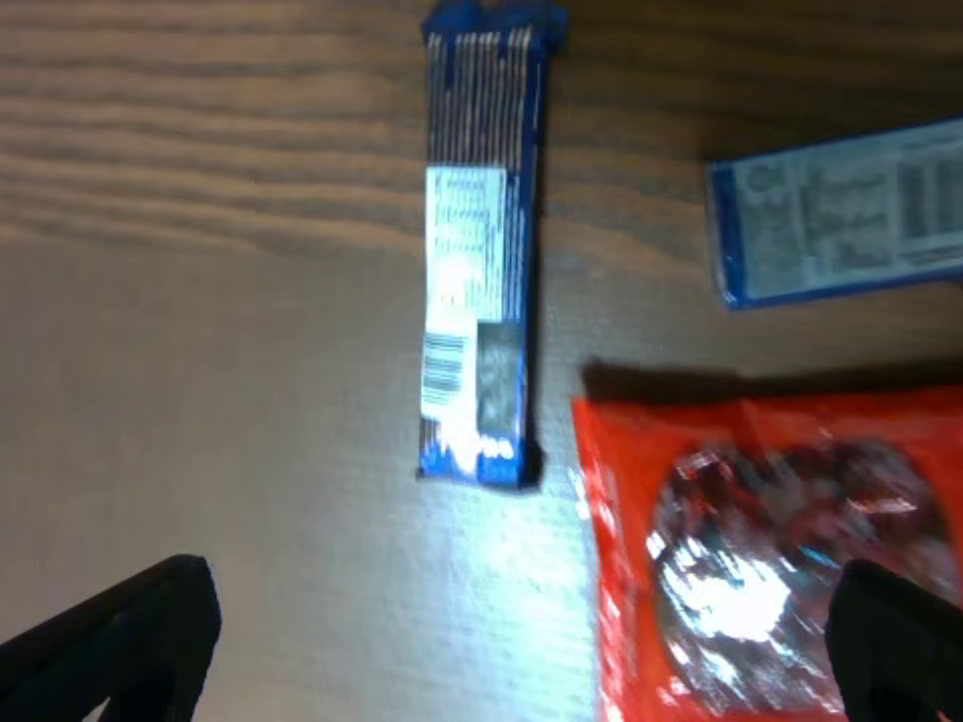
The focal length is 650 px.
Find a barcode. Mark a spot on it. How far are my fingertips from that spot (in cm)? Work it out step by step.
Where the fingertips would meet: pixel (511, 593), depth ≈ 9.5 cm
Barcode: pixel (955, 181), depth ≈ 15.6 cm
Ahead = object depth - fingertip depth = 15.6 - 9.5 = 6.1 cm
Right of the fingertips ≈ 10.7 cm
Down from the fingertips ≈ -7.8 cm
Total distance = √(ahead² + right² + down²) = √(6.1² + 10.7² + (-7.8)²) = 14.6 cm
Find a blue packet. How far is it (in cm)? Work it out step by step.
Position in the image: (893, 209)
Edges: (868, 134), (891, 285)
Size in pixels = √((891 - 868)² + (285 - 134)²) = 153 px
Actual size ≈ 3.7 cm
Depth = focal length × actual size / size in pixels = 650 × 3.7 / 153 = 15.7 cm
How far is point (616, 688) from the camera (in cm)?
19.7
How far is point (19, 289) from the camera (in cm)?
22.4
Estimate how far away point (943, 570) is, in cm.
16.4
